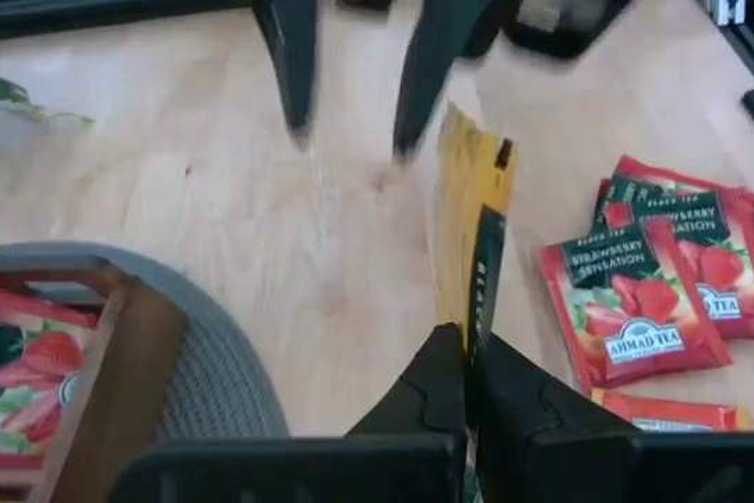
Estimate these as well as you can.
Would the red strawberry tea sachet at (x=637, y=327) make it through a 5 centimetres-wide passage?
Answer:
nope
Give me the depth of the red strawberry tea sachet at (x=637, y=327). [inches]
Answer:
I'd say 8.1 inches.
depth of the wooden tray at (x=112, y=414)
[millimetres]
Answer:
I'd estimate 182 millimetres.
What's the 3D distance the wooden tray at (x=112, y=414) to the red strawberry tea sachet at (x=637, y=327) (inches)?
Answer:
Approximately 9.0 inches.
